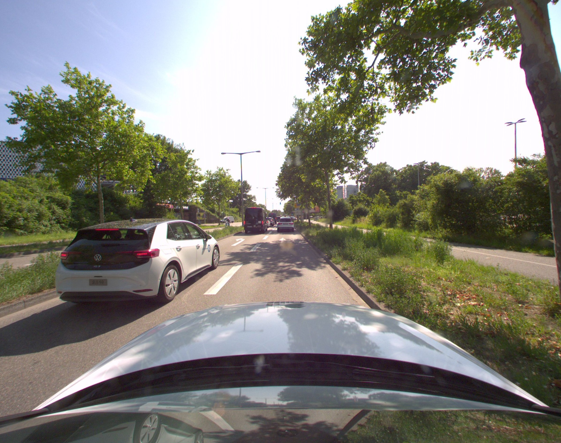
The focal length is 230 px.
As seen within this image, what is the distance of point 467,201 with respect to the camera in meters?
12.7

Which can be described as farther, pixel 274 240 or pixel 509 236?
pixel 274 240

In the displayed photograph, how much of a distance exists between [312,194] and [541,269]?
24.4m

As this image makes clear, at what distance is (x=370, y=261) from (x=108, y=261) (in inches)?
222

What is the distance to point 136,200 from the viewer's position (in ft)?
151

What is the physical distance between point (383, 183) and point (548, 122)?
8389 centimetres

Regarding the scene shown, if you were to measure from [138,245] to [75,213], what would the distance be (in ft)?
118

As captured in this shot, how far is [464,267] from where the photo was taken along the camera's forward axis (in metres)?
6.19

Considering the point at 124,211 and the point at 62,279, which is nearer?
the point at 62,279

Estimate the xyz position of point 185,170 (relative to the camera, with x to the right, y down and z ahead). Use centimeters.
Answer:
(-1220, -644, 2906)

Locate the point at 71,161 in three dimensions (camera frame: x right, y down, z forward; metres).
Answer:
(-12.92, -3.70, 14.06)

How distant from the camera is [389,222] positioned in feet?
76.4

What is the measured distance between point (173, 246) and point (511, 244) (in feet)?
44.4

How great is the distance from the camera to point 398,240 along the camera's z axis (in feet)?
29.0

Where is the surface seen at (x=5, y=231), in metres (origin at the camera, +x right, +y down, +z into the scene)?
(-24.95, 0.88, 20.84)

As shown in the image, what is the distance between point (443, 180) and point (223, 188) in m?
39.6

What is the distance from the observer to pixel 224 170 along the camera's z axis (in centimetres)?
5127

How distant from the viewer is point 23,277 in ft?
15.6

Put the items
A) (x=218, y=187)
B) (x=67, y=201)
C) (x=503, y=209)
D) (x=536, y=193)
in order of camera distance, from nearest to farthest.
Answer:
(x=536, y=193) → (x=503, y=209) → (x=67, y=201) → (x=218, y=187)

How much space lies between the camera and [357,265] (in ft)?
18.3

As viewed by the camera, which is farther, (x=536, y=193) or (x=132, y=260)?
(x=536, y=193)

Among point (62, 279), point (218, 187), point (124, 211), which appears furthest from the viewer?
point (218, 187)

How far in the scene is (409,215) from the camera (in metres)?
20.1
